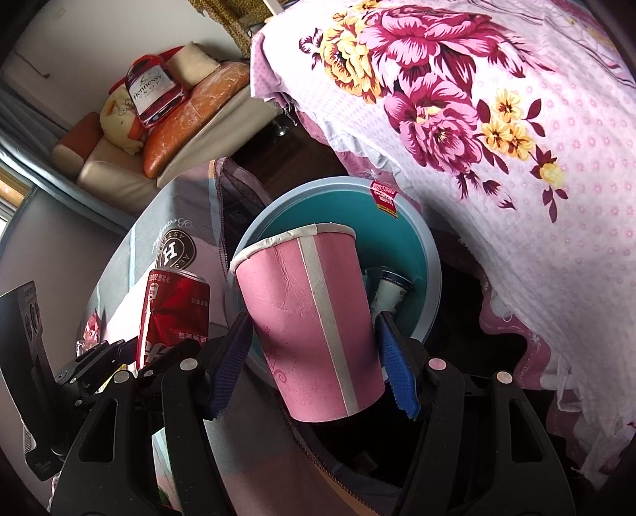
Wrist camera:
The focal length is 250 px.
How far from the camera would you say the spot at (121, 169) is?
29.0 inches
Quick one: the spot at (161, 131) or the spot at (331, 385), which is farther out from the camera?
The spot at (161, 131)
The spot at (161, 131) and the spot at (331, 385): distance?
47.4 inches
Tell which is farther away: the spot at (446, 418) or the spot at (260, 264).
The spot at (260, 264)
How much farther from the viewer is the spot at (231, 53) than the spot at (365, 89)?
32.2 inches
